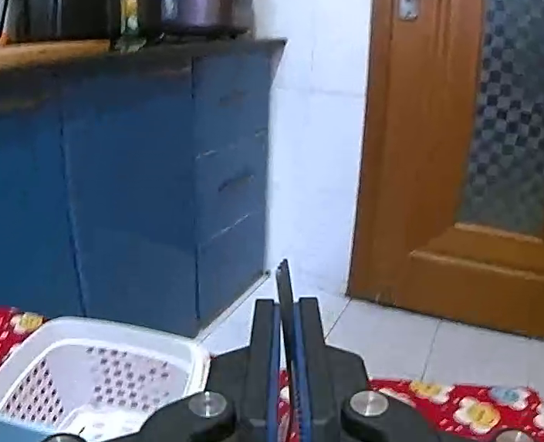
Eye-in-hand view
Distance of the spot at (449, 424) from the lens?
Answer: ~34.6cm.
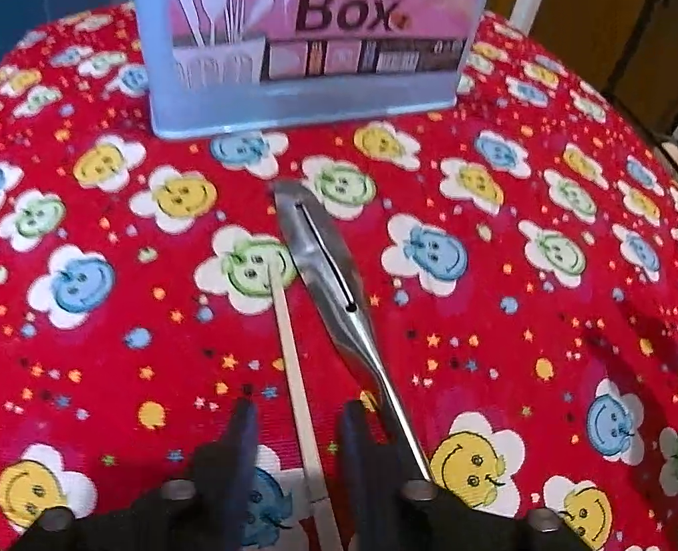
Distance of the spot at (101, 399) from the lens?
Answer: ~11.8cm.
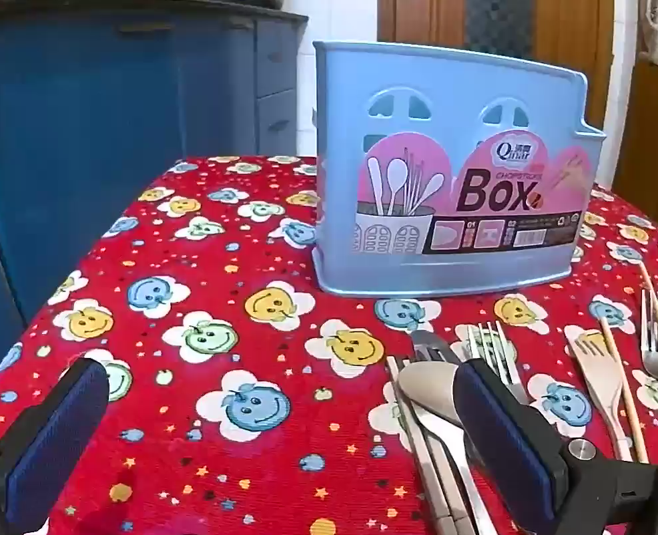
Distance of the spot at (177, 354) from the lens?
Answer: ~19.1cm.
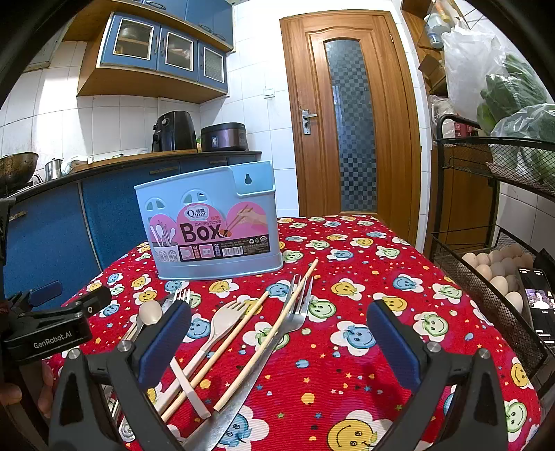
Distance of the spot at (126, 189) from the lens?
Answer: ~58.8cm.
